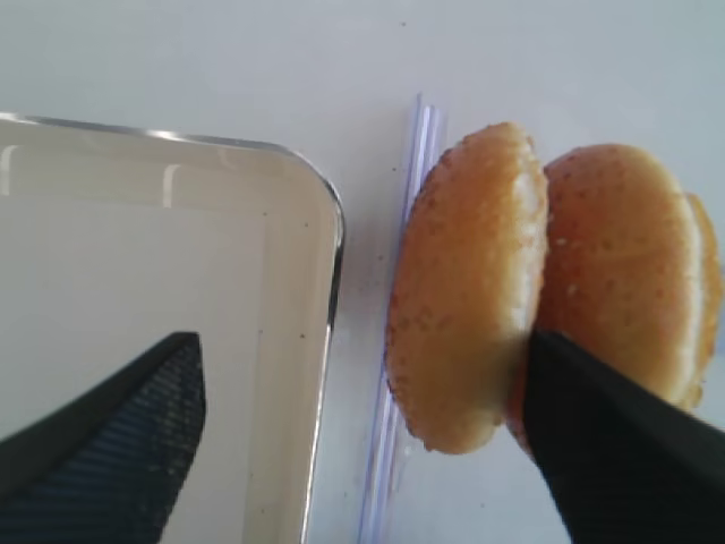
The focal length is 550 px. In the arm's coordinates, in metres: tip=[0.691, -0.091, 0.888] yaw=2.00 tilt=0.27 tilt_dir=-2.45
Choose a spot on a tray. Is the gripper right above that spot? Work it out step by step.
Tray: pixel (324, 339)
Going straight down, the gripper lands at: (379, 291)
Error right in the picture ≈ -0.021 m
Error up in the picture ≈ -0.019 m
Picture right, in the arm's axes = (cos(yaw), sin(yaw)) = (cos(2.00), sin(2.00)) = (-0.416, 0.909)
Picture up, in the arm's axes = (-sin(yaw), cos(yaw)) = (-0.909, -0.416)
Move = error right × picture right + error up × picture up = -0.021 × (-0.416, 0.909) + (-0.019) × (-0.909, -0.416) = (0.026, -0.011) m
New position = tip + move = (0.691, -0.091) + (0.026, -0.011) = (0.717, -0.102) m
Length of the move = √(0.026² + (-0.011)²) = 0.028 m
Lined up (within 0.02 m)? 0.028 ≥ 0.02, so no
